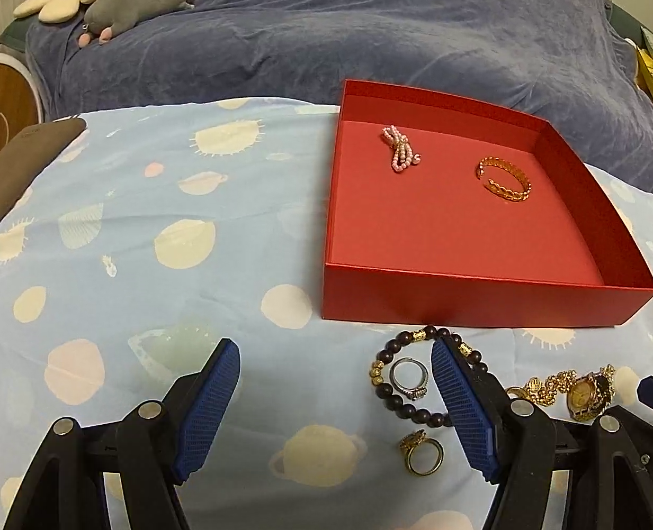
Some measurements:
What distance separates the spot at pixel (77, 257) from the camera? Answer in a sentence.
Relative to the camera, the spot at pixel (77, 257) sits at a depth of 0.195 m.
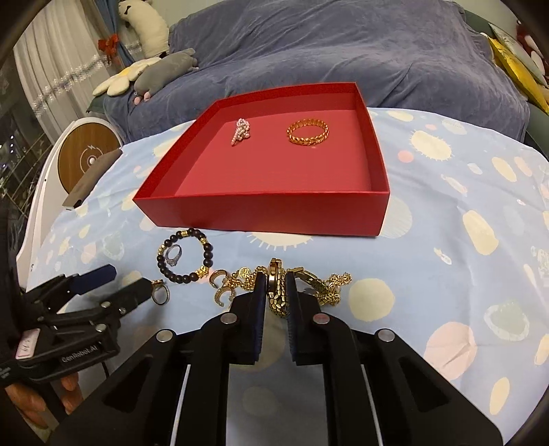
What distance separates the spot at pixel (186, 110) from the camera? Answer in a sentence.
Relative to the camera, the spot at pixel (186, 110) sits at a depth of 0.805 m.
